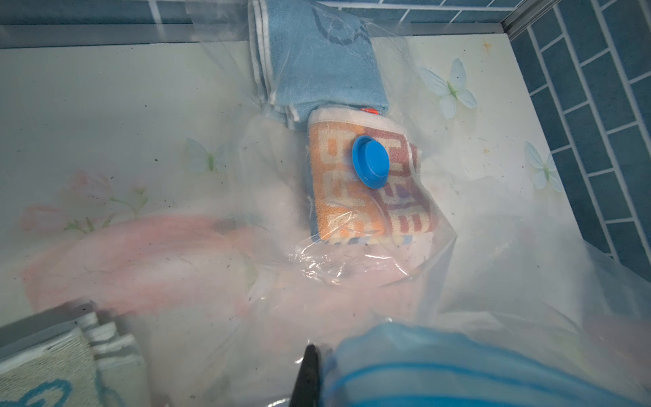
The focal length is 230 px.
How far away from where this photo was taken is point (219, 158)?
22.0 centimetres

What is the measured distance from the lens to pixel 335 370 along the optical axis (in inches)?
6.00

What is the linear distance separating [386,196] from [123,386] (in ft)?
0.859

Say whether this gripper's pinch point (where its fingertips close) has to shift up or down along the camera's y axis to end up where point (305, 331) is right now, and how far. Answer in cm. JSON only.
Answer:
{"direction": "down", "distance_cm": 5.4}

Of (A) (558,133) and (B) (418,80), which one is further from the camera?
(A) (558,133)

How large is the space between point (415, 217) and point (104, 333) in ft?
0.956

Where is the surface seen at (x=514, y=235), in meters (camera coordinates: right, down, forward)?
(0.311, 0.027, 0.360)

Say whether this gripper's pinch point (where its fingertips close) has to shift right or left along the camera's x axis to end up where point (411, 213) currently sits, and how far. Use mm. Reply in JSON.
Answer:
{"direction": "right", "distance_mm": 104}

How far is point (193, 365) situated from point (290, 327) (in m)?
0.084

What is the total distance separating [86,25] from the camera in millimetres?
201

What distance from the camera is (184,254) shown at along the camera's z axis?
198mm

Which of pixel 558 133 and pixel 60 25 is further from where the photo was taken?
pixel 558 133

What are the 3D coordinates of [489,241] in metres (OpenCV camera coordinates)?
(0.254, 0.033, 0.337)

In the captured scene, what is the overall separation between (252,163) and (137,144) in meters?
0.096

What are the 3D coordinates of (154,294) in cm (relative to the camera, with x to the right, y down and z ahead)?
(-13.4, 5.8, 18.6)

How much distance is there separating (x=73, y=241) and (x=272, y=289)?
0.517 ft

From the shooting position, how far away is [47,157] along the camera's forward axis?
176 mm

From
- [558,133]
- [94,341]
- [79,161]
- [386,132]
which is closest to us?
[94,341]

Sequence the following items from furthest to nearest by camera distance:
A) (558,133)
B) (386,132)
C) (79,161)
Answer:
(558,133) → (386,132) → (79,161)

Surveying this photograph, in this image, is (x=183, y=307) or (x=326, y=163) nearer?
(x=183, y=307)

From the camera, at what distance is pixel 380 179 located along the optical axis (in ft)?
0.786

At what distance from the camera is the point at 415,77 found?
0.335 meters

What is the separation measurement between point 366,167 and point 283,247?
113 mm

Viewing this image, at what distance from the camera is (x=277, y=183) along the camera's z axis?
235 mm

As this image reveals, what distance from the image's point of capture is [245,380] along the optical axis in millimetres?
200

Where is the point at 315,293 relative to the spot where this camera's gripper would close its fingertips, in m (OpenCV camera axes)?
(-0.003, 0.022, 0.137)

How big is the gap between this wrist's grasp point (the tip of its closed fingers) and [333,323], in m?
0.150
